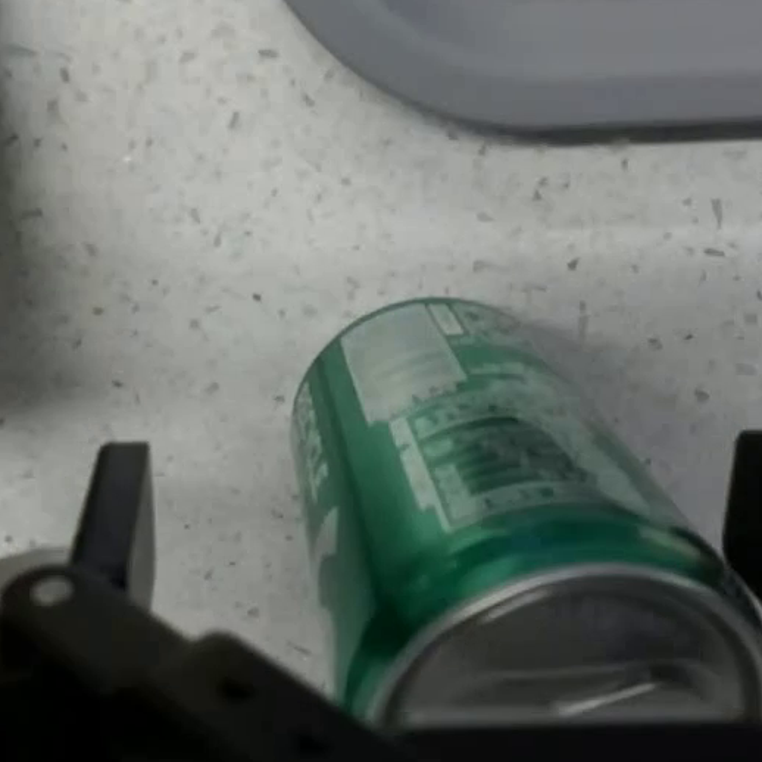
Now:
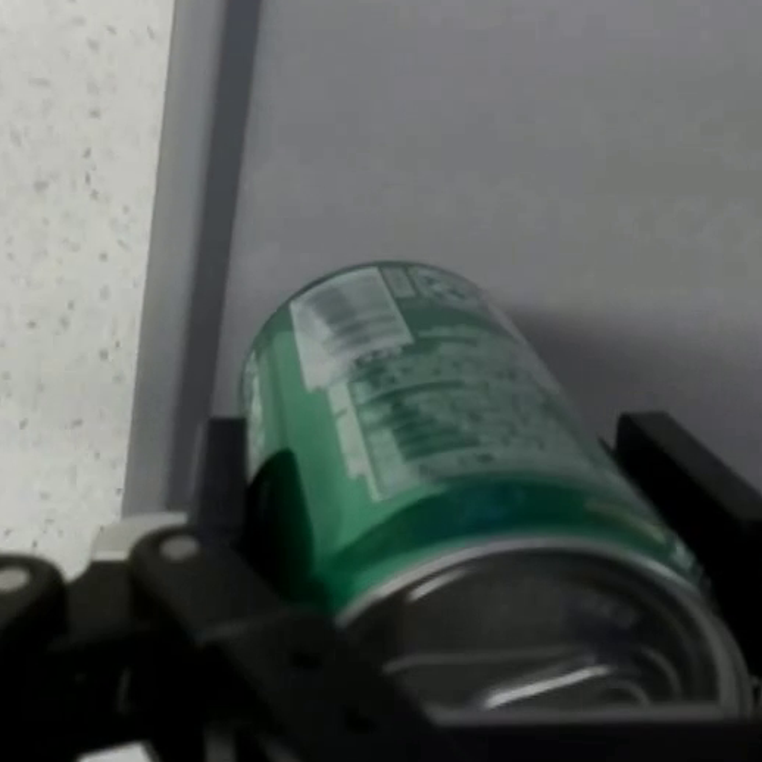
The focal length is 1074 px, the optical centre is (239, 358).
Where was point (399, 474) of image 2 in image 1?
moved
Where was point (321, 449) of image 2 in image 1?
moved
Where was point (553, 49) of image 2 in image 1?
out of view
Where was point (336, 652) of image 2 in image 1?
on the gripper
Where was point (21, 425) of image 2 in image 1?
out of view
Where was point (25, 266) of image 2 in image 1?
out of view
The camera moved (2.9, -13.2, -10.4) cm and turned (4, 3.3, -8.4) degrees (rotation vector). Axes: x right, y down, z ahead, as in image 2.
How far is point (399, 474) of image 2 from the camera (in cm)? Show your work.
Same point in image 1: it moved, so can't triangulate
Depth by eye ~ 13.3 cm
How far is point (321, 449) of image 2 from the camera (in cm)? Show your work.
Same point in image 1: it moved, so can't triangulate
Depth by eye ~ 14.7 cm
